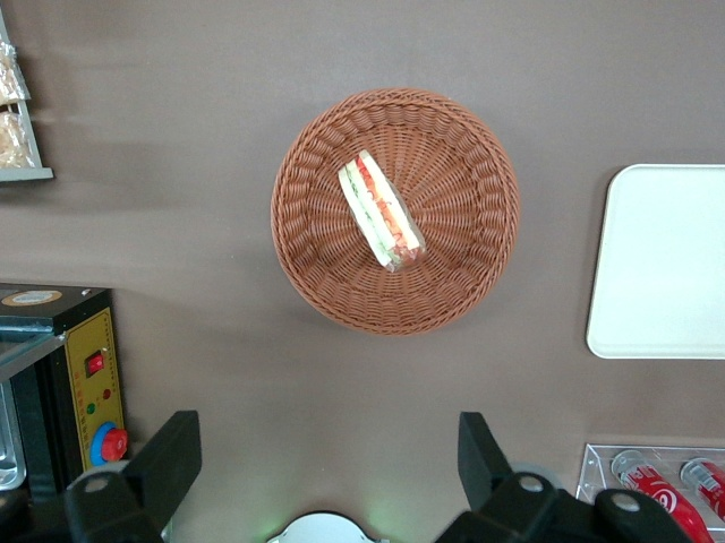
Find the depth of pixel (256,463). Roughly is fine.
Answer:
676 mm
Find the depth of pixel (565,302). Roughly is fine.
Answer:
602 mm
Find the depth of pixel (103,425). Roughly is fine.
Answer:
585 mm
